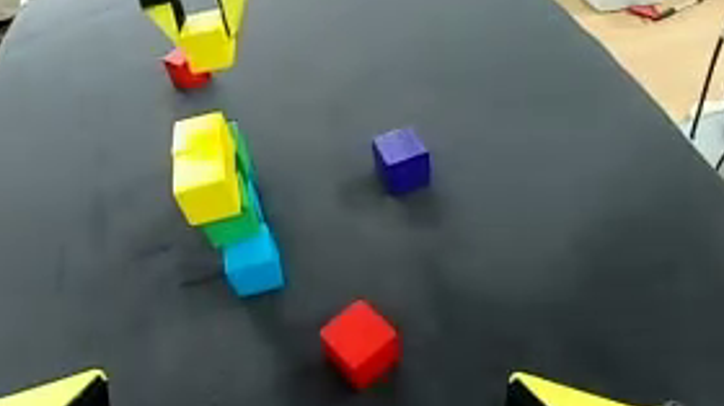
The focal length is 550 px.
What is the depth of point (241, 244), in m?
0.33
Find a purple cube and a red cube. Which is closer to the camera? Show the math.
Purple cube: at (402, 159), depth ≈ 35.5 cm
Red cube: at (363, 345), depth ≈ 27.2 cm
Depths: 27.2 < 35.5
Answer: red cube
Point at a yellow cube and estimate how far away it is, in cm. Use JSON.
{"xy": [208, 42], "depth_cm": 35.5}
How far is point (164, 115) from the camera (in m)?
0.49
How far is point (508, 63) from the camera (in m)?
0.45
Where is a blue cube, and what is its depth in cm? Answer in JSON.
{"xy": [254, 267], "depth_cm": 32.2}
